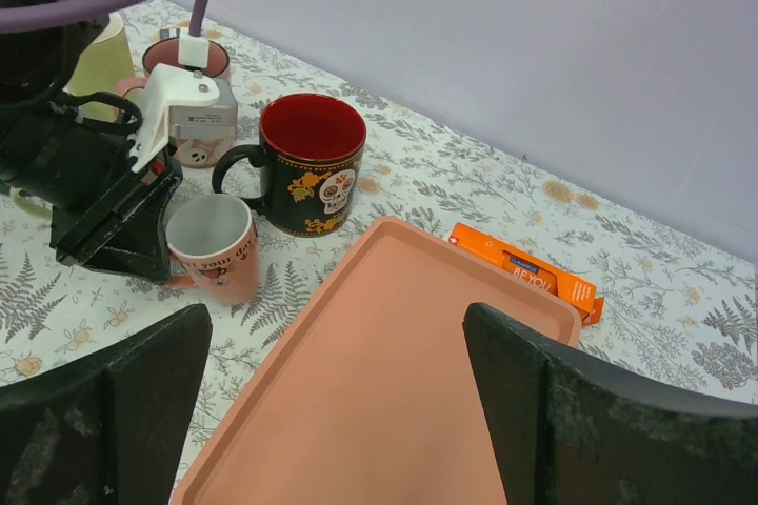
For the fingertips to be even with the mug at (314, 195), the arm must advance 0.25 meters.
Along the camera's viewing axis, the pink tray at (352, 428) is 0.37 meters out.
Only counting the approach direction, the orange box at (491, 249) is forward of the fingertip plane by 0.23 meters.
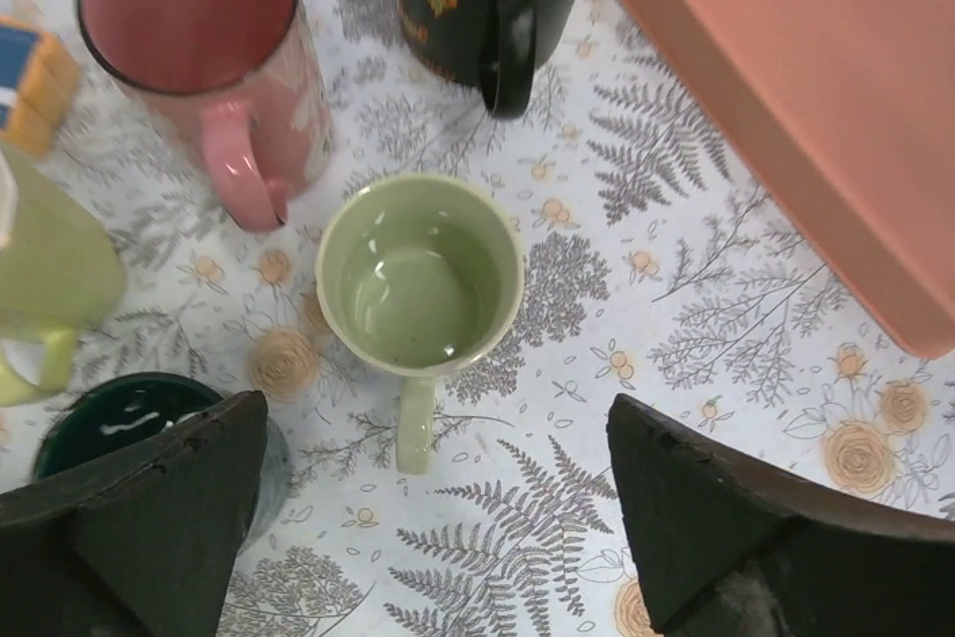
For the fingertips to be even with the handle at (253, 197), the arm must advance 0.11 meters.
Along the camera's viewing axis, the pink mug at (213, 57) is 0.27 meters out.
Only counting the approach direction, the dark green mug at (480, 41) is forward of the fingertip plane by 0.23 meters.
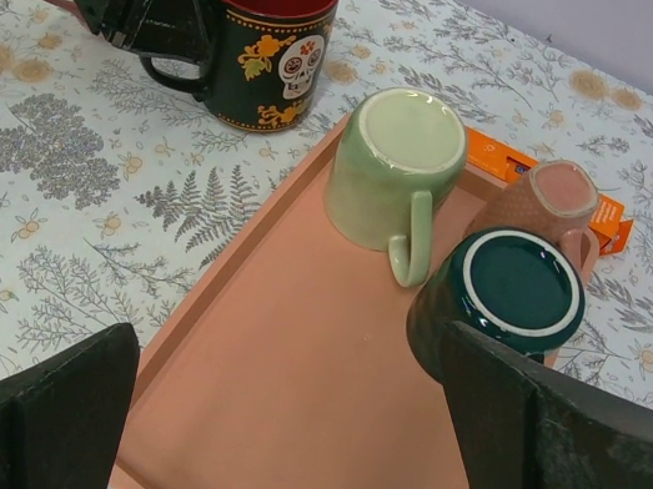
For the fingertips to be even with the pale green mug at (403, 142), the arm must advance 0.20 meters.
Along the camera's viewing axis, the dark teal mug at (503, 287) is 0.31 meters out.
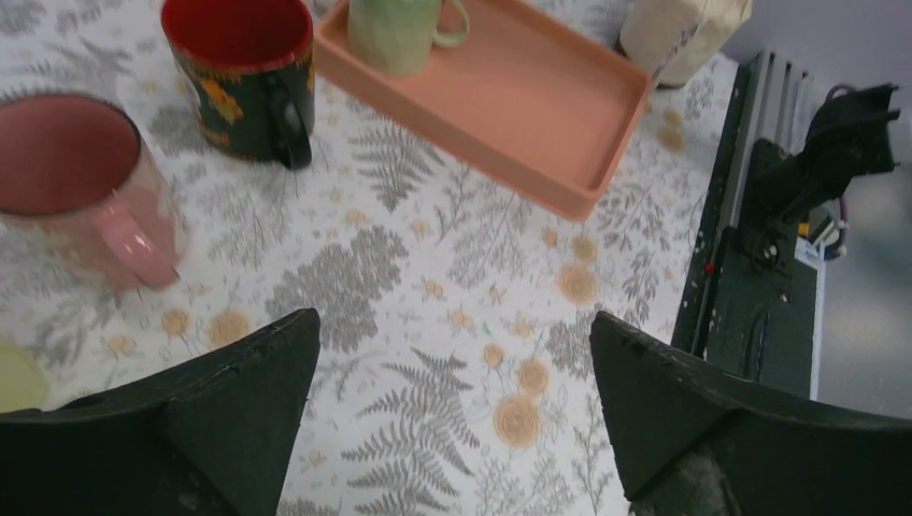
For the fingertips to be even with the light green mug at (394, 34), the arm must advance 0.36 meters.
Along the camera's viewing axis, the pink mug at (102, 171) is 0.32 meters out.
